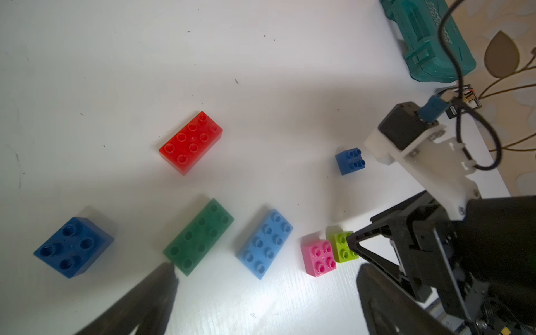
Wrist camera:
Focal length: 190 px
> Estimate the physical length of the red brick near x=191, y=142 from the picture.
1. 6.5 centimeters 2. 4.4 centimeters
1.
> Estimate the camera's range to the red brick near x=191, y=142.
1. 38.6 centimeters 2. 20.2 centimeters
2.
